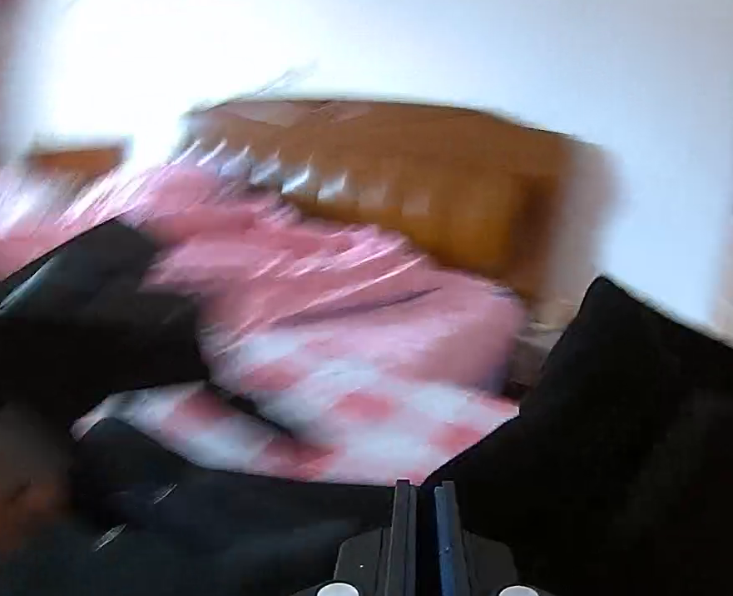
Operator: What distance is there between point <531, 361> and point <368, 32>?
[a] 9.6 ft
[b] 2.3 ft
[c] 4.7 ft
Robot: [c] 4.7 ft
Operator: how far away is point <541, 316> from the camera in this shot
[a] 2.1 ft
[b] 1.3 ft
[c] 3.4 ft
[d] 5.5 ft
Robot: [d] 5.5 ft
Operator: How far is point <531, 361> from where the picture was taken?
[a] 4.7 ft
[b] 1.1 ft
[c] 2.9 ft
[d] 1.8 ft
Robot: [a] 4.7 ft
Operator: From this vantage point, how far off is point <186, 63>?
[a] 14.2 ft
[b] 7.7 ft
Robot: [b] 7.7 ft
